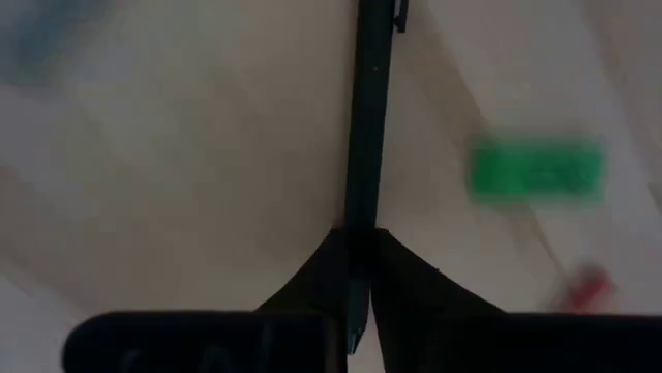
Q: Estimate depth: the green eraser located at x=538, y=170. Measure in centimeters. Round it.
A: 11
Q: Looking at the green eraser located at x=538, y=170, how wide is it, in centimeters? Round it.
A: 2
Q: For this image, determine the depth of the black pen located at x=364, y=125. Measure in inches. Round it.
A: 4
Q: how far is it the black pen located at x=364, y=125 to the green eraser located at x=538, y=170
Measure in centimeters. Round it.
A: 6
